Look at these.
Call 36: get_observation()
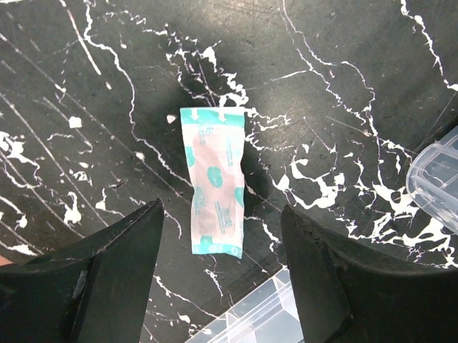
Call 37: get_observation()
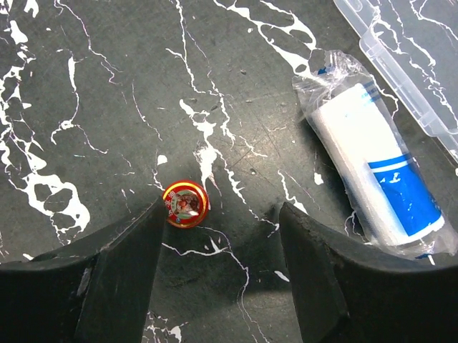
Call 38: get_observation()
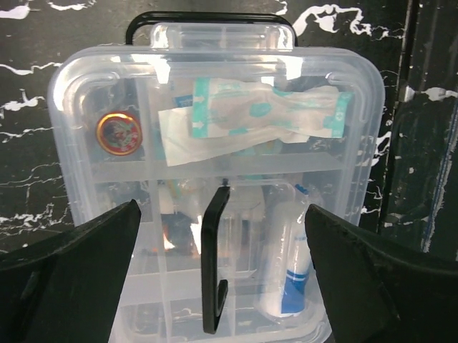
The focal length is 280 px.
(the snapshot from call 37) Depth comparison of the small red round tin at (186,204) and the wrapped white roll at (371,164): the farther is the small red round tin.
